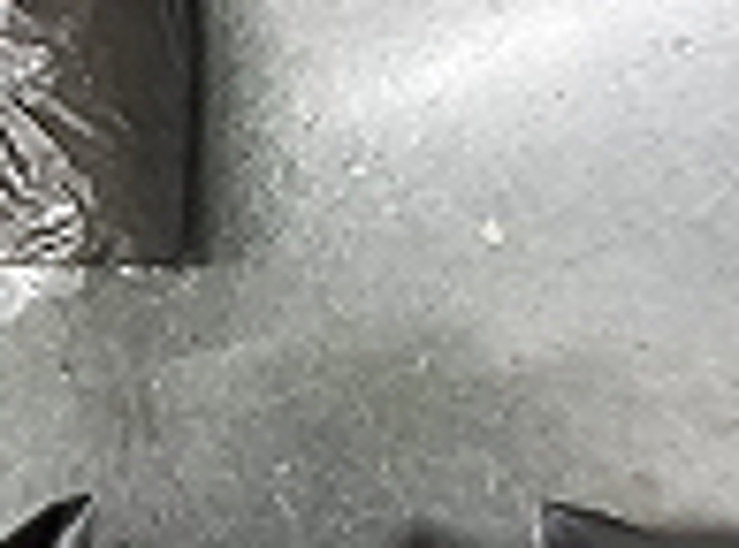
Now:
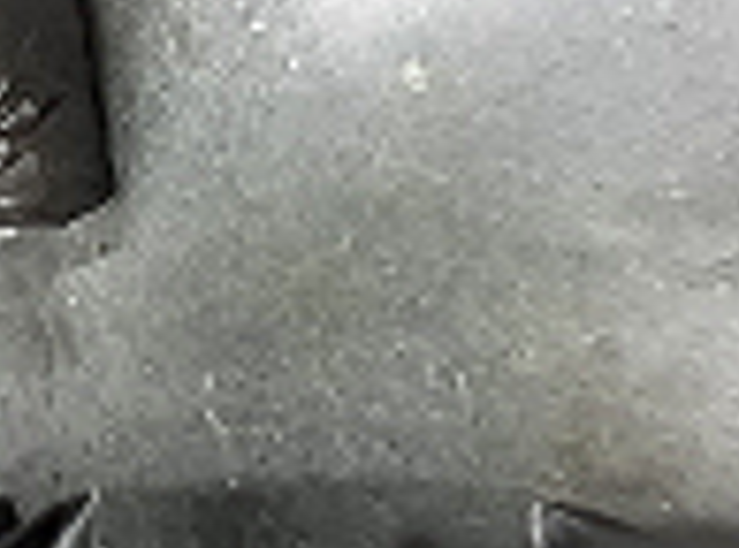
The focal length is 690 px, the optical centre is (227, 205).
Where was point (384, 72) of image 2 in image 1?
[467, 226]
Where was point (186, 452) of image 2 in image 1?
[256, 533]
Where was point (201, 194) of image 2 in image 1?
[293, 305]
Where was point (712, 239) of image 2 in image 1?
[735, 399]
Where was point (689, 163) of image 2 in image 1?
[718, 335]
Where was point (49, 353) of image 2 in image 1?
[128, 428]
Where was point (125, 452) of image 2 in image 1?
[194, 527]
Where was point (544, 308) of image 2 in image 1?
[594, 439]
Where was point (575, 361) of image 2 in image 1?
[619, 487]
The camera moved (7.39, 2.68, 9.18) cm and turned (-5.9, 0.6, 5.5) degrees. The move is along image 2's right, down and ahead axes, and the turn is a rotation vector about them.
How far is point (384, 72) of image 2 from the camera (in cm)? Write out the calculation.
Same point in image 1: (467, 226)
Lens distortion: small
Corrected for the turn = (467, 226) rotated by (5.9, -0.6, -5.5) degrees = (457, 132)
Shift in x = 457 - 384 = 73 px
Pixels from centre = 457 - 227 = 230 px
Depth = (focal length · move right - pixels from centre · move ahead) / shift = (690 · 7.39 - 230 · 9.18) / 73 = (5099.1 - 2111.4) / 73 = 2987.7 / 73 = 40.9 cm
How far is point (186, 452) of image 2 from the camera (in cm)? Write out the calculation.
Same point in image 1: (256, 533)
Lens distortion: small
Corrected for the turn = (256, 533) rotated by (5.9, -0.6, -5.5) degrees = (274, 446)
Shift in x = 274 - 186 = 88 px
Pixels from centre = 274 - 227 = 47 px
Depth = (focal length · move right - pixels from centre · move ahead) / shift = (690 · 7.39 - 47 · 9.18) / 88 = (5099.1 - 431.46) / 88 = 4667.64 / 88 = 53.0 cm
